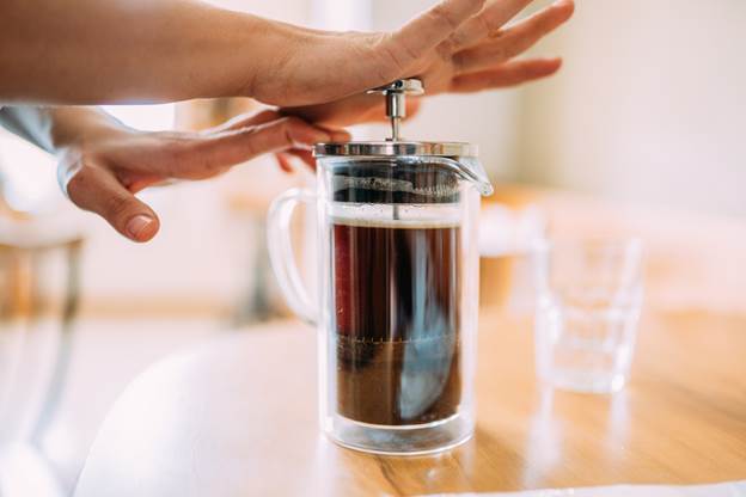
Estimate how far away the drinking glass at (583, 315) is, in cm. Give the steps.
Opposite edges: (598, 237), (580, 391)
Physical span: about 16.7 cm
Span in pixels = sqrt((598 - 580)^2 + (391 - 237)^2) = 155 px
Focal length: about 750 px
Distance from the camera = focal length * physical span / span in pixels = 750 * 16.7 / 155 = 80.8 cm
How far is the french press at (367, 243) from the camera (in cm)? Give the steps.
Opposite edges: (402, 78), (371, 453)
Physical span: about 28.4 cm
Span in pixels = sqrt((402 - 371)^2 + (453 - 78)^2) = 376 px
Distance from the camera = focal length * physical span / span in pixels = 750 * 28.4 / 376 = 56.6 cm
